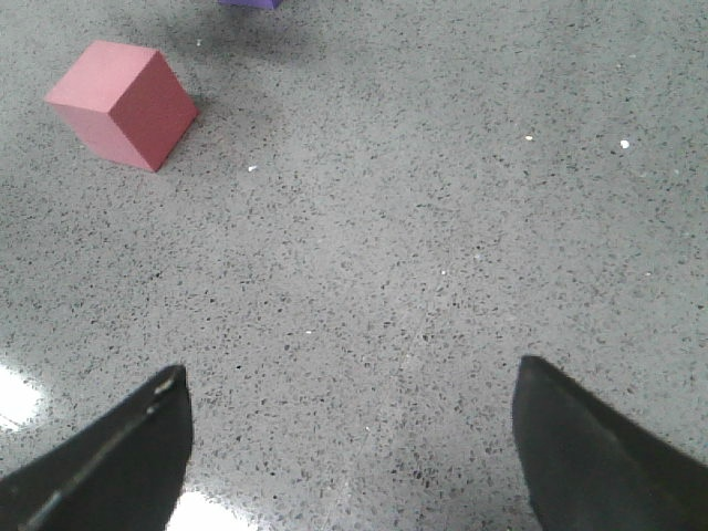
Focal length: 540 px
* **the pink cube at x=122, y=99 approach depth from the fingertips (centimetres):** 26.0
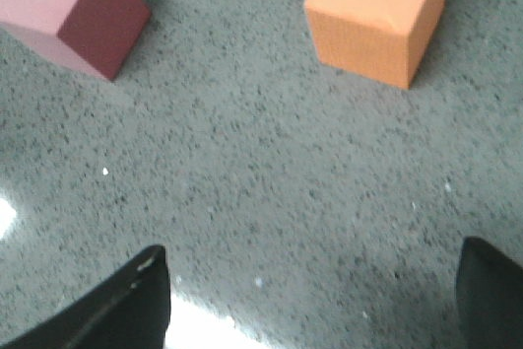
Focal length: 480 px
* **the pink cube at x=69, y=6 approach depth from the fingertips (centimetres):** 19.7
